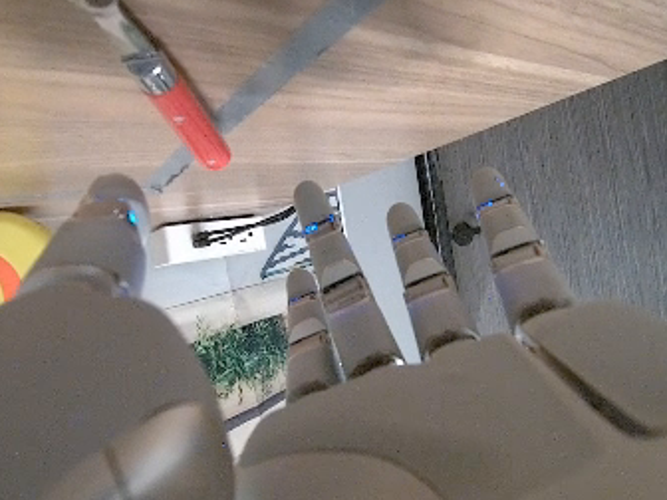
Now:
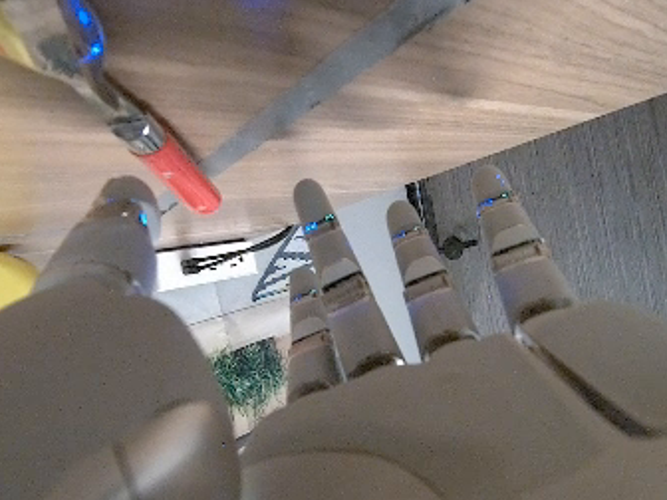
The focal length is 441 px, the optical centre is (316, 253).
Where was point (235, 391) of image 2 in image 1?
[243, 365]
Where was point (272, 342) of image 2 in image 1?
[281, 319]
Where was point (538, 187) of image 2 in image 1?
[550, 171]
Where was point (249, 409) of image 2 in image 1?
[257, 383]
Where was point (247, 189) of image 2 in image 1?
[255, 152]
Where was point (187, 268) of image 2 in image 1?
[197, 242]
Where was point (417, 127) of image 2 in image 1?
[424, 85]
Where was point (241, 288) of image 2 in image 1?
[250, 264]
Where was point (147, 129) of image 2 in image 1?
[159, 69]
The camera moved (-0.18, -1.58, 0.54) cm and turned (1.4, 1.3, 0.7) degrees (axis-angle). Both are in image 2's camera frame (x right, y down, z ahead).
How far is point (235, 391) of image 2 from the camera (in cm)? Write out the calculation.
Match in image 1: (243, 365)
Lens distortion: small, but non-square pixels can throw off triangulation
Estimated depth ≈ 69.1 cm
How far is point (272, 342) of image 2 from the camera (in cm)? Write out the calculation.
Match in image 1: (281, 319)
Lens distortion: small, but non-square pixels can throw off triangulation
Estimated depth ≈ 76.0 cm
